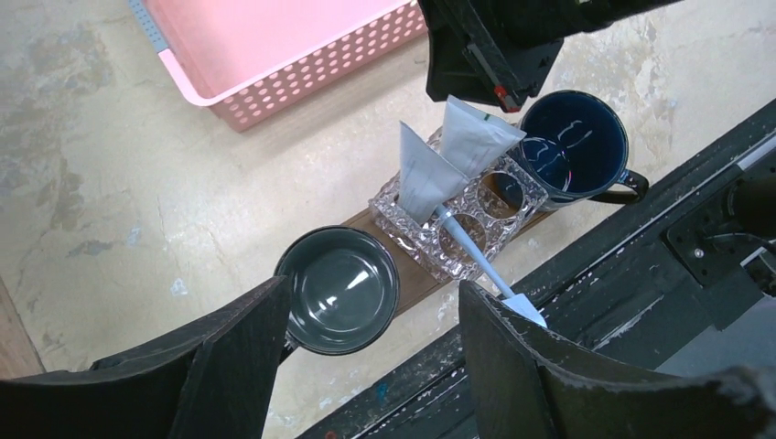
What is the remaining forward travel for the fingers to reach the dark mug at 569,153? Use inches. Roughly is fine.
9 inches
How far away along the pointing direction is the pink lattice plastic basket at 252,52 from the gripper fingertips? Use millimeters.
338 millimeters
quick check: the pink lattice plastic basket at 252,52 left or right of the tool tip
left
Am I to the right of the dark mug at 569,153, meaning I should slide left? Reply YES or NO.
NO
